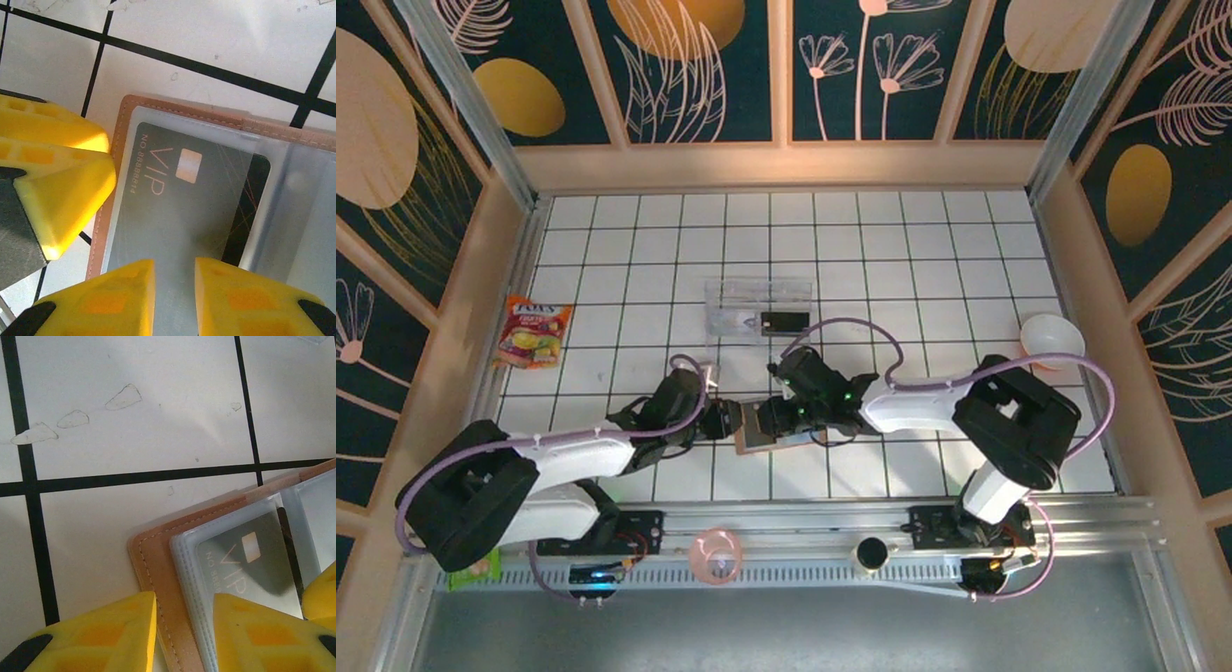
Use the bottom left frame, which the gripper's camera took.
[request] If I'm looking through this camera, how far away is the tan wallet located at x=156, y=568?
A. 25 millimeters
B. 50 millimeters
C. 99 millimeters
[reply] C
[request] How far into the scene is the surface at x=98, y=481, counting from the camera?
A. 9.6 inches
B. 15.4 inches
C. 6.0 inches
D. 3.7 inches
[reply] D
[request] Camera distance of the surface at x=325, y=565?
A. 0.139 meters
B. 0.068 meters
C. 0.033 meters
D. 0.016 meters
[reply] A
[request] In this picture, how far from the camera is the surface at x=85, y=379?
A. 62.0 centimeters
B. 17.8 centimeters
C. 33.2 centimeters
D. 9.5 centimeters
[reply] D
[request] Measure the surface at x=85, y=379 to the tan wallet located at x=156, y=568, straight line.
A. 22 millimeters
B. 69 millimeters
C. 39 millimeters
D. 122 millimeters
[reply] B
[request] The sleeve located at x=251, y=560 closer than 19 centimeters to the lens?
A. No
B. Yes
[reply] B
